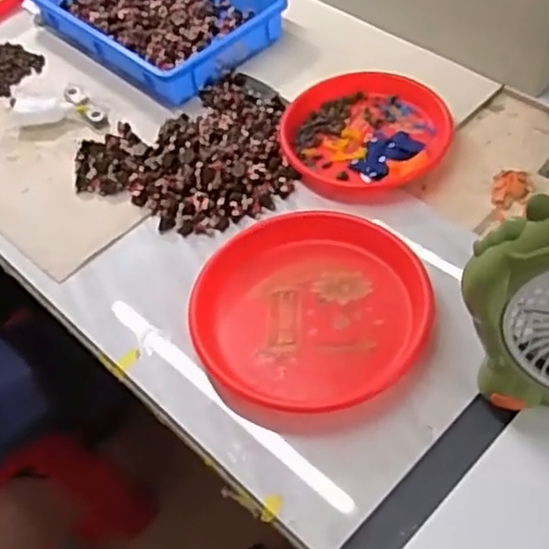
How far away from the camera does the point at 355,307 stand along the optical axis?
734 millimetres

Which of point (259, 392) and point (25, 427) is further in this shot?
point (25, 427)

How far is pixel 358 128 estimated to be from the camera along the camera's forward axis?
0.911 m

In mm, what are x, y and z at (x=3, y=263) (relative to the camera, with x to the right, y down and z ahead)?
(-322, -12, 851)

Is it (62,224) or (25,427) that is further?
(25,427)

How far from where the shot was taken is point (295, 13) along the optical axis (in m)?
1.074

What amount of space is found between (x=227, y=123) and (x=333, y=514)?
0.524m

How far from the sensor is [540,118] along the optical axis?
89.2 cm

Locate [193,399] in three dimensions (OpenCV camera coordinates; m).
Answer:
(-0.079, 0.126, 0.692)

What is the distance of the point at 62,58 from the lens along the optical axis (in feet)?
3.670

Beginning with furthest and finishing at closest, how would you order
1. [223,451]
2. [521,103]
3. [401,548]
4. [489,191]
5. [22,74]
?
[22,74] > [521,103] > [489,191] > [223,451] > [401,548]

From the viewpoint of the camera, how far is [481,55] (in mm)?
963

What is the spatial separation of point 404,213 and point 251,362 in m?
0.268

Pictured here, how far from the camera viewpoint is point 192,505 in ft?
4.635

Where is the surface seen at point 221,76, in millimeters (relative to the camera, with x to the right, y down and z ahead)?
(-74, -279, 1004)

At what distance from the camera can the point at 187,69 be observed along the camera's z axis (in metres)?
0.978

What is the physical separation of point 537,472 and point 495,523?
5.9cm

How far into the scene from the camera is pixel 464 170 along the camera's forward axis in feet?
2.796

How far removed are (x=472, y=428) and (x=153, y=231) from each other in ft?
1.425

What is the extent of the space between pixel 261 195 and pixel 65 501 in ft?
2.401

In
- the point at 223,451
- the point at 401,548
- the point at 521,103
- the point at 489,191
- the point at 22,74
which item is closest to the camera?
the point at 401,548

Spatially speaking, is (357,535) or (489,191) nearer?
(357,535)

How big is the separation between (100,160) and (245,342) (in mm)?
353
